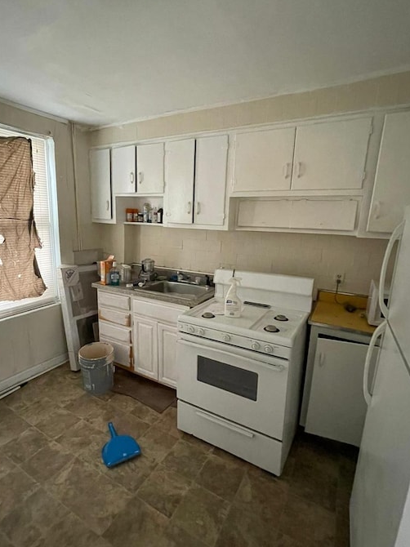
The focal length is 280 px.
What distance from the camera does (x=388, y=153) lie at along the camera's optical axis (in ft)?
6.31

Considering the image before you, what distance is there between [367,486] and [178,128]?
2.80 m

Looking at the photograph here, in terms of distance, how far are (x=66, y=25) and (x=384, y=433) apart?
2.31m

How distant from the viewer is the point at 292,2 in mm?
1239

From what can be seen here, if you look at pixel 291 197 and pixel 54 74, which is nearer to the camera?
pixel 54 74

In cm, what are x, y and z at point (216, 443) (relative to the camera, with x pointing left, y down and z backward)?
(-8, 125, -203)

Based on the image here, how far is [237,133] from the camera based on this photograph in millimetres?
2337

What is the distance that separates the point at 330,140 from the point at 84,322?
9.51 ft

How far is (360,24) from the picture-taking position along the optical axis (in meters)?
1.39

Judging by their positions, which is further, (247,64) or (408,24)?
(247,64)

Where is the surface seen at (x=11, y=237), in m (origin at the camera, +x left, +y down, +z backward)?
(1.81, -0.34, -2.44)

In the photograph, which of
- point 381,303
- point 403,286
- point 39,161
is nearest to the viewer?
point 403,286

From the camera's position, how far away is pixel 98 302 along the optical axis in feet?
9.66

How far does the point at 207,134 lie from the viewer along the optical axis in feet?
8.04

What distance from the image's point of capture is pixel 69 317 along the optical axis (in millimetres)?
2858

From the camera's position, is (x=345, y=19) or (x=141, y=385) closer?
(x=345, y=19)

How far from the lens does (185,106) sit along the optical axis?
8.05ft

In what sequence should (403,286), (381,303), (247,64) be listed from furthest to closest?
(247,64)
(381,303)
(403,286)

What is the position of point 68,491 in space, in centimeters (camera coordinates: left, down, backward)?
(84, 134, -163)

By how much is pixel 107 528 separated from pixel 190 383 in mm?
926

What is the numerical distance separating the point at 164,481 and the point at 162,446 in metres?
0.28

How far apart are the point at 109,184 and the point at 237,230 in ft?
5.00

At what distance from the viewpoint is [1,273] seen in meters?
2.39
